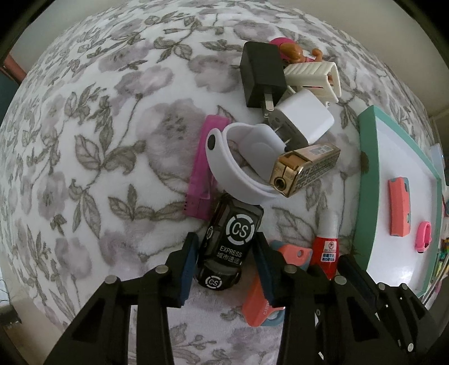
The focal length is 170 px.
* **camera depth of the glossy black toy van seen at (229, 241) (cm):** 10.2
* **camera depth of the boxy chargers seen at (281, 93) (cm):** 11.0
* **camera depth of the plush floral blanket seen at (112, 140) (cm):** 12.8
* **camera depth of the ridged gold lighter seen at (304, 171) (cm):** 8.7
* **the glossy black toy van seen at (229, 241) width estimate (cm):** 3.1
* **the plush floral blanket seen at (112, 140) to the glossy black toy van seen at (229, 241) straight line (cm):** 13.2
